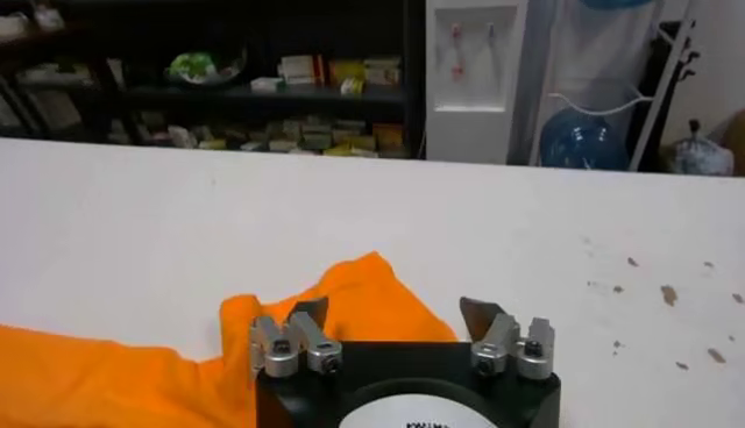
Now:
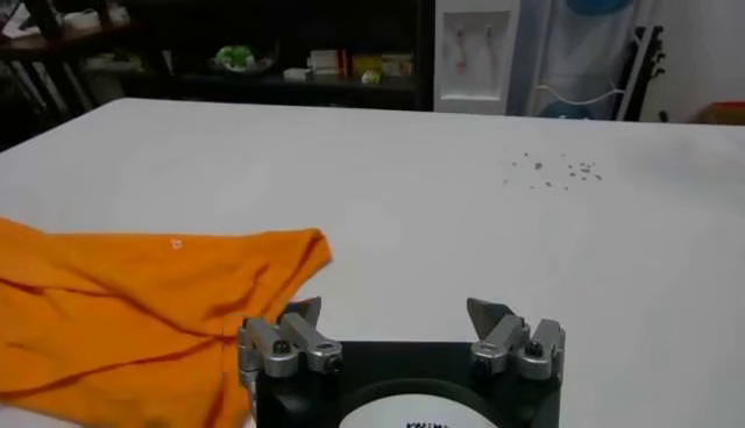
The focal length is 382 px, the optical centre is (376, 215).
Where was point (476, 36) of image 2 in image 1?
[476, 36]
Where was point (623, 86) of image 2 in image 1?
[651, 93]
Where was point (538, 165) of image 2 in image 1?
[667, 295]
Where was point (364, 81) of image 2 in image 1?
[344, 92]
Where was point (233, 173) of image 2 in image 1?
[68, 313]
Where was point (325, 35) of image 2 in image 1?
[298, 39]
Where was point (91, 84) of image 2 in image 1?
[33, 99]
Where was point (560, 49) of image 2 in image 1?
[570, 50]
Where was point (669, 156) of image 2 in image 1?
out of view
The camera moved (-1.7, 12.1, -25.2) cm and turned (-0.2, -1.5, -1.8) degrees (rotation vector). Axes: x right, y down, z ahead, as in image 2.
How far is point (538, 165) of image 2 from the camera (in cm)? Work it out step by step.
Match in image 1: (667, 295)
Lens distortion: small
Corrected for the turn = (667, 295) rotated by (0.2, 1.5, 1.8) degrees = (680, 305)
Disparity in x = 680 - 538 = 142 px
Pixels from centre = 680 - 376 = 304 px
Depth = (focal length * move right - pixels from centre * move ahead) / disparity = (382 * (-1.7) - 304 * (-25.2)) / 142 = (-649.4 - (-7660.8)) / 142 = 7011.4 / 142 = 49.4 cm
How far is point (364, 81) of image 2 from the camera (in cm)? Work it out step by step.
Match in image 1: (344, 92)
Lens distortion: small
Corrected for the turn = (344, 92) rotated by (0.2, 1.5, 1.8) degrees = (358, 90)
Disparity in y = 90 - 81 = 9 px, too small to triangulate
Depth ≈ 175.6 cm
